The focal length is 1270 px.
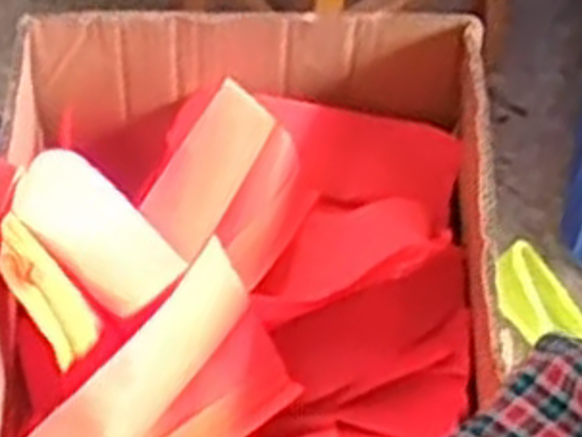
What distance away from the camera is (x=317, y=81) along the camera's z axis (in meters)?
0.915

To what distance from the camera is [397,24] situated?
87.6 cm

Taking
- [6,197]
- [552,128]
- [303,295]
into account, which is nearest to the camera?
[6,197]

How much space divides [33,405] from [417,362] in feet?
0.875

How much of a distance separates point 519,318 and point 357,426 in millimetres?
417

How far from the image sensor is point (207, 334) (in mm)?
816

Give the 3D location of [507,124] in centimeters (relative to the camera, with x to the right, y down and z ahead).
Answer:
(22.5, -9.7, 138.2)

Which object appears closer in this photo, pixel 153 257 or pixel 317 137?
pixel 153 257

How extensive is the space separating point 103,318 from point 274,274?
13.9 cm

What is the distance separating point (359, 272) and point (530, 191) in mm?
524

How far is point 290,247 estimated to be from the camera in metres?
0.887

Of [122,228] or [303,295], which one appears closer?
[122,228]

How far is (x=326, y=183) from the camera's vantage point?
0.913 meters

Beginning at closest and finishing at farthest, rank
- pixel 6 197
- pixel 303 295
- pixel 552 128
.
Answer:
pixel 6 197 → pixel 303 295 → pixel 552 128

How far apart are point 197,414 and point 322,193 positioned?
0.195m

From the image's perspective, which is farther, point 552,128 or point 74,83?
point 552,128

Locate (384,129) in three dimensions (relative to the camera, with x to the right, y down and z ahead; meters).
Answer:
(0.065, -0.062, 0.920)

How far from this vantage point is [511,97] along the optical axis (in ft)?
4.611

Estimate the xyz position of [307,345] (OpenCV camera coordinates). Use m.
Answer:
(0.011, 0.086, 0.861)

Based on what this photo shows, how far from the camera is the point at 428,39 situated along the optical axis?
0.882m

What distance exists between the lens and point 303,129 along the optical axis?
2.959ft

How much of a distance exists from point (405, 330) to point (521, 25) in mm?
676

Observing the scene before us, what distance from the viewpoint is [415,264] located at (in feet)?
2.803
